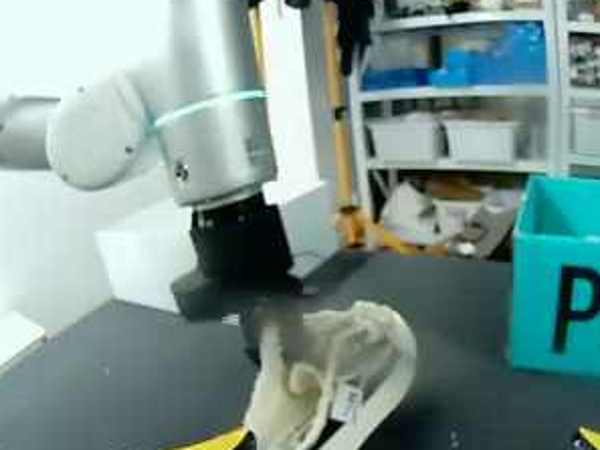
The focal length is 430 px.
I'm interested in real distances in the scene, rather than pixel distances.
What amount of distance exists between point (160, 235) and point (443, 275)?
45.9 cm

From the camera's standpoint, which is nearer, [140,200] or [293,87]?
[140,200]

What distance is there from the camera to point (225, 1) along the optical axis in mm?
325

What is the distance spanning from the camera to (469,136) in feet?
7.139

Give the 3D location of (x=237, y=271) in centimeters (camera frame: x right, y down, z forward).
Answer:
(-5.2, 3.6, 34.9)

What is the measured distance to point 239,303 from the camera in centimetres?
34.5

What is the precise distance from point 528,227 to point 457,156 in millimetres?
1927

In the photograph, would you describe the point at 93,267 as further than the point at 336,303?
Yes

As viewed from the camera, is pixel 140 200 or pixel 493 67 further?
pixel 493 67

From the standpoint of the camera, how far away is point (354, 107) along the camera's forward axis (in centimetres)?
255.8

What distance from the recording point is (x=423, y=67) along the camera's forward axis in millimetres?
2529

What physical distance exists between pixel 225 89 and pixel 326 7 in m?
2.175

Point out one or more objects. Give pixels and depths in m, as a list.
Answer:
- shoe [328,384]: 0.347 m

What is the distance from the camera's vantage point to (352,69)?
91.63 inches

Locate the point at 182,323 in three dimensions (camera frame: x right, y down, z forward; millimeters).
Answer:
(-194, 150, 663)

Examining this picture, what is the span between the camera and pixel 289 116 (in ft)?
7.910

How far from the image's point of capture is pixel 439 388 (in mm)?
404

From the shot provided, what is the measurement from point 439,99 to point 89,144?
2.430 metres
